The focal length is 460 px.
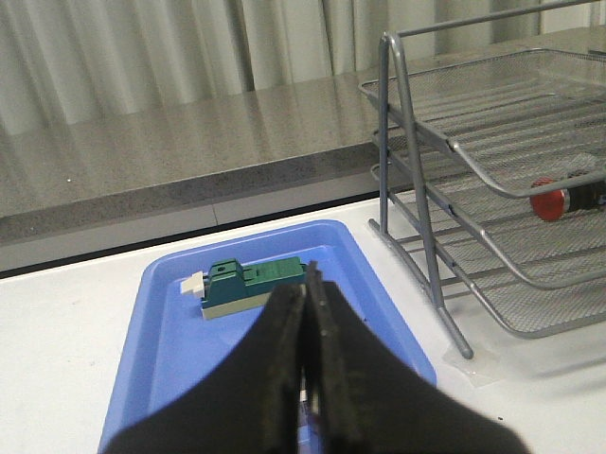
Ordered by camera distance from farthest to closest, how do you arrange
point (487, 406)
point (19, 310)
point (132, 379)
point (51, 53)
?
point (51, 53), point (19, 310), point (132, 379), point (487, 406)

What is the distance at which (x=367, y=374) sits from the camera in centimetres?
7.3

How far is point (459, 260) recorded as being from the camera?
1.707 ft

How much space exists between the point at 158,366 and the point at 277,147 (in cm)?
40.5

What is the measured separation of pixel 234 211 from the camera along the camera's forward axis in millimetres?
715

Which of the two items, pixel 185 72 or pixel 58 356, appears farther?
pixel 185 72

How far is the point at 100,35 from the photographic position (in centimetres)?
115.3

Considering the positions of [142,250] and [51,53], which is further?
[51,53]

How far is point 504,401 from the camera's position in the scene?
370 millimetres

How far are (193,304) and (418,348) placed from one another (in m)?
0.276

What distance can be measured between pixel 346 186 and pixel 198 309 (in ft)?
1.007

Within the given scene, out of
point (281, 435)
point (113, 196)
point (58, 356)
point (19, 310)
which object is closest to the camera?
point (281, 435)

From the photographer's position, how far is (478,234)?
1.150 feet

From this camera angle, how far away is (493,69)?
65.2 centimetres

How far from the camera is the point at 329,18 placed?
123.5 centimetres

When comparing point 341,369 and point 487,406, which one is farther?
point 487,406

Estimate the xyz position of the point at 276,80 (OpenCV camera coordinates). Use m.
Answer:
(-0.074, -0.346, 1.283)

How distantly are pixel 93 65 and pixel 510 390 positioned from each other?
1200 mm

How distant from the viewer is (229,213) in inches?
28.16

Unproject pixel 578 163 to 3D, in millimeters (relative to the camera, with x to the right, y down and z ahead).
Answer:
(230, -36, 392)

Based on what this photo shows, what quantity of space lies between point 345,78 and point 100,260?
2.581ft

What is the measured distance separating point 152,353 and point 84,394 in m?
0.070

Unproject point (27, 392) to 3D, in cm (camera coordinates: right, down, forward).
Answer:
(-27.4, 18.6, 46.4)
